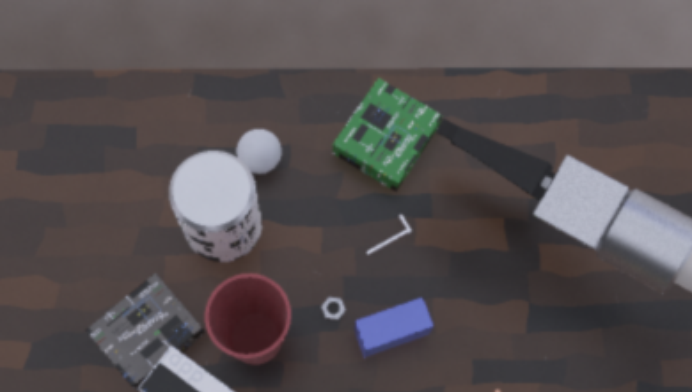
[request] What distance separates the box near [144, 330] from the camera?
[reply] 882 millimetres
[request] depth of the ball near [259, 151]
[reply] 926 millimetres
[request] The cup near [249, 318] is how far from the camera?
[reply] 912 millimetres
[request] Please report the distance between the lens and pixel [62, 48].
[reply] 1407 millimetres
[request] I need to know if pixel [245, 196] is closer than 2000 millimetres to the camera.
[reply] yes
